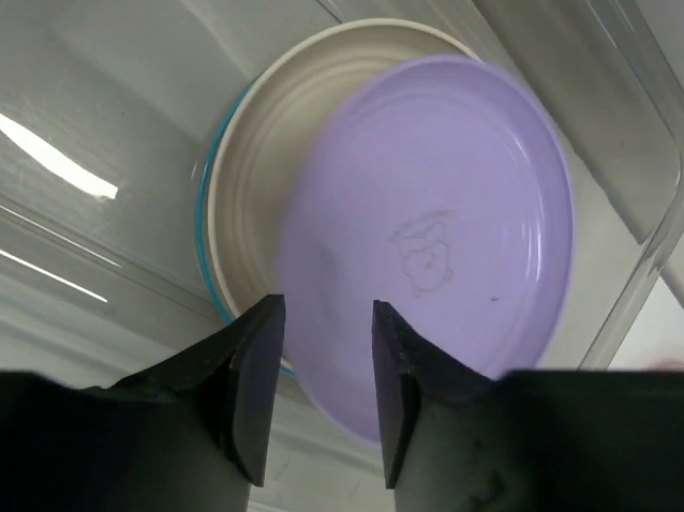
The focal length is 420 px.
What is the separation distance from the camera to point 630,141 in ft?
0.934

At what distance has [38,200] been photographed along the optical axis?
0.649 ft

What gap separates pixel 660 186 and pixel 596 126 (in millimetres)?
59

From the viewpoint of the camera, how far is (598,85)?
26.3 centimetres

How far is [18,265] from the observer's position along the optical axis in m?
0.200

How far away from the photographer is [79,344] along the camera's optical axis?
0.217 meters

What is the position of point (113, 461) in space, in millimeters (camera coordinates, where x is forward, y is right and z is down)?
(47, -26, 23)

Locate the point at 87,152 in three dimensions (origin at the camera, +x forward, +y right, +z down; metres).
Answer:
(0.203, -0.124, -0.050)

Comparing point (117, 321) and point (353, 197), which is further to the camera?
point (117, 321)

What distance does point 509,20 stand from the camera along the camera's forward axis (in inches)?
10.36

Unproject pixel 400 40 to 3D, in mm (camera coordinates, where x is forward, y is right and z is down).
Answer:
(222, 31, -114)

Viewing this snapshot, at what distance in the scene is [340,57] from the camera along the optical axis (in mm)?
217

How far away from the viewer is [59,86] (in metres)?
0.194

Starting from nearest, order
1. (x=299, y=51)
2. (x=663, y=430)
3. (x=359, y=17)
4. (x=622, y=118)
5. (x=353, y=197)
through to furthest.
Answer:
(x=663, y=430) → (x=353, y=197) → (x=299, y=51) → (x=359, y=17) → (x=622, y=118)

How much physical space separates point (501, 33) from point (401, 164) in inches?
6.21

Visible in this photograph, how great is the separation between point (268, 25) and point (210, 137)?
0.068 m

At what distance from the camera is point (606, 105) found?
0.273m

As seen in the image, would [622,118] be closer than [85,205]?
No

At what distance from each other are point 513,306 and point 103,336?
0.723ft

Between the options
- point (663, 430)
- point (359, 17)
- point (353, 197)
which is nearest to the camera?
point (663, 430)

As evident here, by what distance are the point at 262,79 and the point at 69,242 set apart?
0.408 feet

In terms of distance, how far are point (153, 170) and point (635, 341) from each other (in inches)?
18.08

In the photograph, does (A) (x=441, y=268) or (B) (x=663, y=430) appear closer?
(B) (x=663, y=430)
